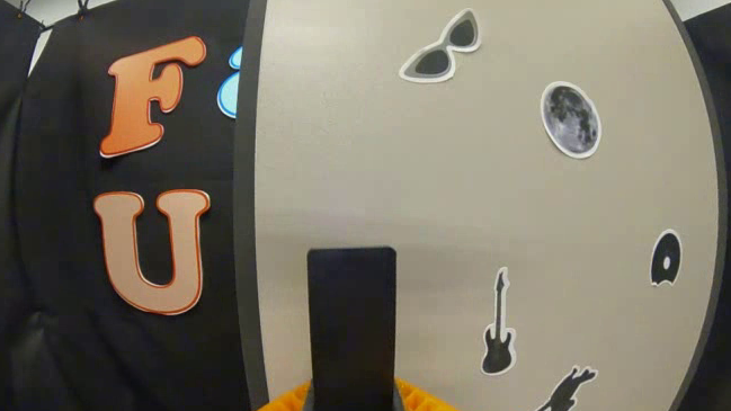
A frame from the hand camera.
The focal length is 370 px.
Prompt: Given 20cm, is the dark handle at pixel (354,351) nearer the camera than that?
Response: Yep

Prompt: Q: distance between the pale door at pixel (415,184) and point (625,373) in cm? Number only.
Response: 19.5

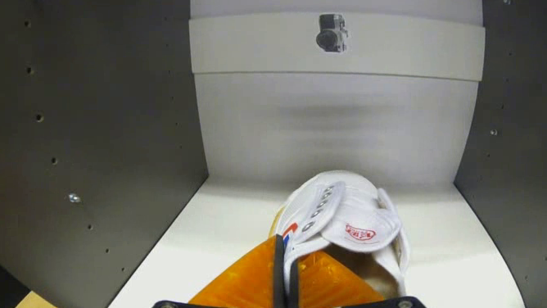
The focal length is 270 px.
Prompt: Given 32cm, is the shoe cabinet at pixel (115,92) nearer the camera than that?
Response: Yep

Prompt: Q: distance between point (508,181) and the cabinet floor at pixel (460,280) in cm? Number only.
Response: 11.9

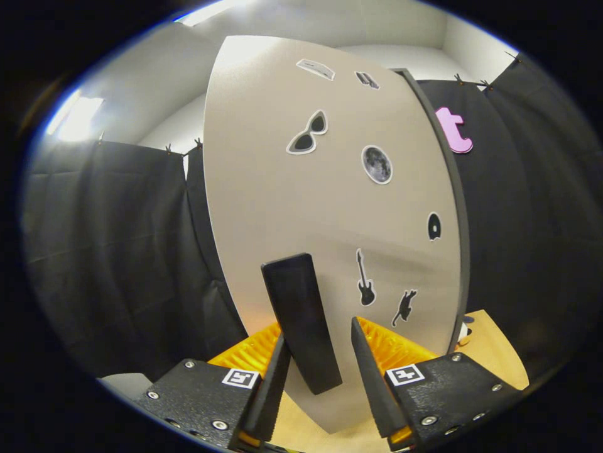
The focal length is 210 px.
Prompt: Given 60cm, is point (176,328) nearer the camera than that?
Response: Nope

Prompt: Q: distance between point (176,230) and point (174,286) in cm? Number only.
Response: 35.3

